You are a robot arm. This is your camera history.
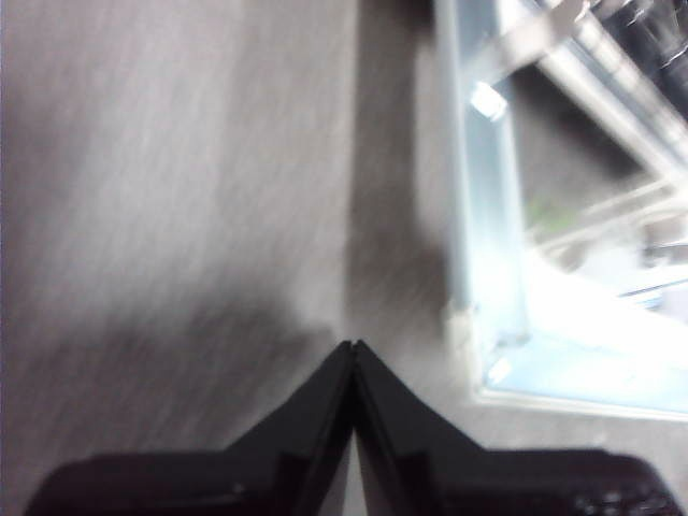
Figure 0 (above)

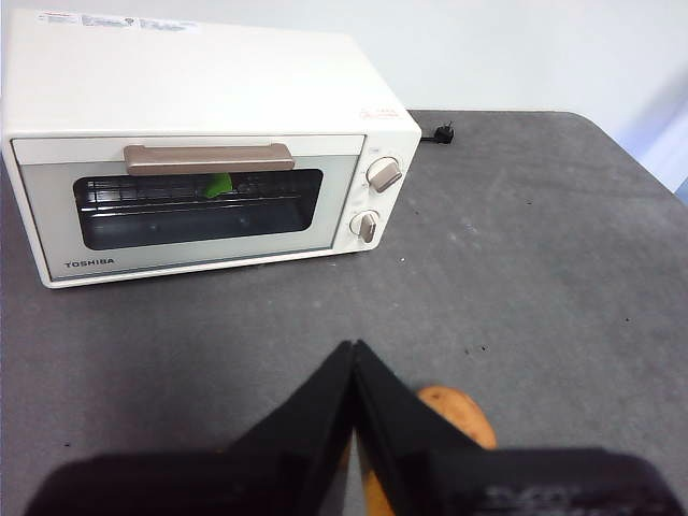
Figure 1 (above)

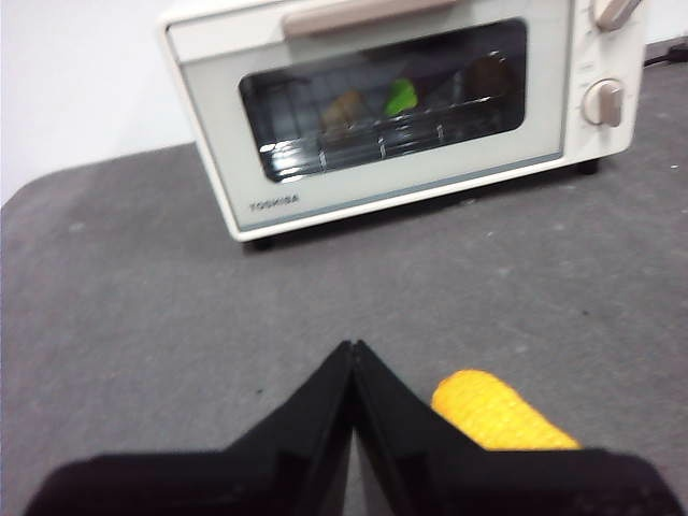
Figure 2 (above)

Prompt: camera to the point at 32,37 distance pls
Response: 25.4 in

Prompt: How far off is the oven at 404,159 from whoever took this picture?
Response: 16.3 in

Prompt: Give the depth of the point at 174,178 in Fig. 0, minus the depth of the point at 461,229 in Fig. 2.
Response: -11.7 in

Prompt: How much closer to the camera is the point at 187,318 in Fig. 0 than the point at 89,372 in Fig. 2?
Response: 9.1 in

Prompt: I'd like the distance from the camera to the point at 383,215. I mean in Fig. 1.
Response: 22.4 in

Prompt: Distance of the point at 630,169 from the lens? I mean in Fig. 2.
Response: 18.5 in

